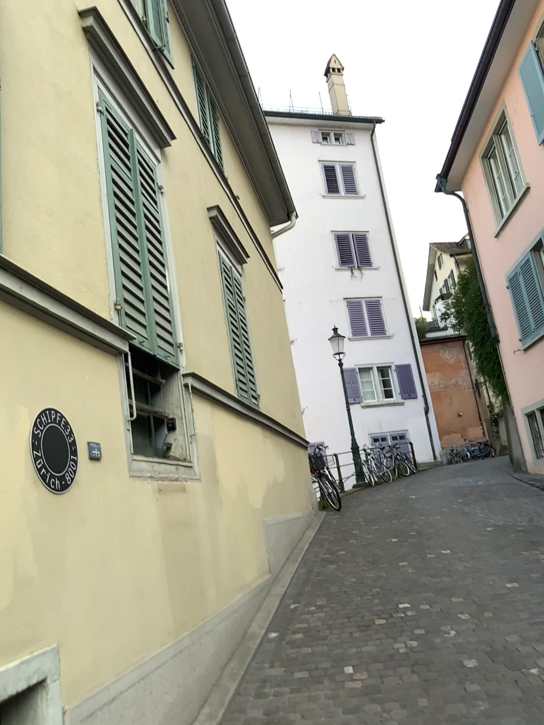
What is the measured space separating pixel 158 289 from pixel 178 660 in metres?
2.36

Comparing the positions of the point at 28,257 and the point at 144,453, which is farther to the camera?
the point at 144,453

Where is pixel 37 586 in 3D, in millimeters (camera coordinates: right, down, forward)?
(-840, 803, 2160)

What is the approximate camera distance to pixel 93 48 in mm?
3723

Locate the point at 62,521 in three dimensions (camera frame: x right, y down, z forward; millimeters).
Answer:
(-832, 634, 2398)

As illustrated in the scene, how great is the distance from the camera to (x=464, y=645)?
383 cm

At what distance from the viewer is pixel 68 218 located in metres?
3.00

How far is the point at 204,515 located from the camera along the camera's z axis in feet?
13.6

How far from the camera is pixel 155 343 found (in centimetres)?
405

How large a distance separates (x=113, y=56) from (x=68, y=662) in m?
3.63

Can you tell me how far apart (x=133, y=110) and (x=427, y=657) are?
4.13 meters

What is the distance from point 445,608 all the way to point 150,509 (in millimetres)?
2527

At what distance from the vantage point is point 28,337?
2428mm

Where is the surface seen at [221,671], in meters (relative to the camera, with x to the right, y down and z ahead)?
(-0.32, 1.90, 3.71)

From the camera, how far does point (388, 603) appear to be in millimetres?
4805

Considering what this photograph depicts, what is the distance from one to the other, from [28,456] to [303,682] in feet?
7.56

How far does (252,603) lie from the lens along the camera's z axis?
4805 millimetres

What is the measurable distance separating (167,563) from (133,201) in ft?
7.54

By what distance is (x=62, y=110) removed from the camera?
3146 mm
